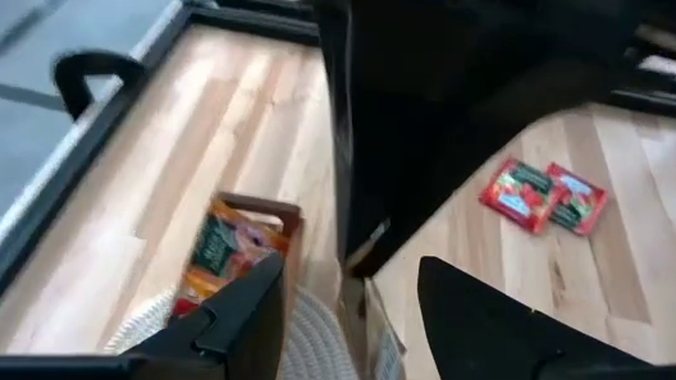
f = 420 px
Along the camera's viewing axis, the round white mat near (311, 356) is 31 cm out.
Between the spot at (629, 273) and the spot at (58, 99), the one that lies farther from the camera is the spot at (58, 99).
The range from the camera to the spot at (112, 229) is 36 cm.
